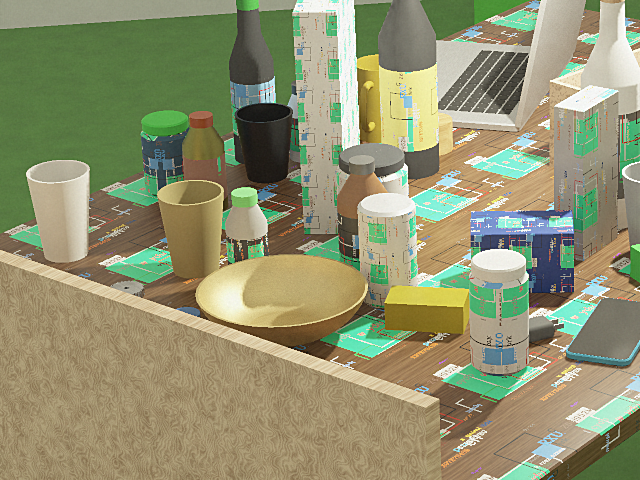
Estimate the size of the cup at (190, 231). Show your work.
Actual size ≈ 12.0 cm
Edge pixels: (190, 180), (190, 278)
Size in the image = 278 - 180 = 98 px
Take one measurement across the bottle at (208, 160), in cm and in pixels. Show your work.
Actual size ≈ 5.2 cm
Edge pixels: (183, 163), (224, 159)
Size in the image = sqrt((224 - 183)^2 + (163 - 159)^2) = 41 px
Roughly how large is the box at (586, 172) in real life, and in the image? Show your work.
Actual size ≈ 20.4 cm
Edge pixels: (586, 87), (586, 258)
Size in the image = 258 - 87 = 171 px
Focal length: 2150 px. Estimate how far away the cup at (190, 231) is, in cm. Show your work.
Depth = focal length * actual size / size in the image = 2150 * 12.0 / 98 = 263.3 cm
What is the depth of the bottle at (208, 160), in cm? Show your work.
Depth = focal length * actual size / size in the image = 2150 * 5.2 / 41 = 272.7 cm
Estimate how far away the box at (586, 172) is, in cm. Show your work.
Depth = focal length * actual size / size in the image = 2150 * 20.4 / 171 = 256.5 cm
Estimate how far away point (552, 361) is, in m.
2.332
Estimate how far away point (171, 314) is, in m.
2.106
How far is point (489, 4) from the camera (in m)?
5.682
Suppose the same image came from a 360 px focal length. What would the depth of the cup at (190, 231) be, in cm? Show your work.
Depth = focal length * actual size / size in the image = 360 * 12.0 / 98 = 44.1 cm
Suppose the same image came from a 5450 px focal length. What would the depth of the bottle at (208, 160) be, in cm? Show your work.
Depth = focal length * actual size / size in the image = 5450 * 5.2 / 41 = 691.2 cm
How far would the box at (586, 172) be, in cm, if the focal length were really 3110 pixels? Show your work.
Depth = focal length * actual size / size in the image = 3110 * 20.4 / 171 = 371.0 cm
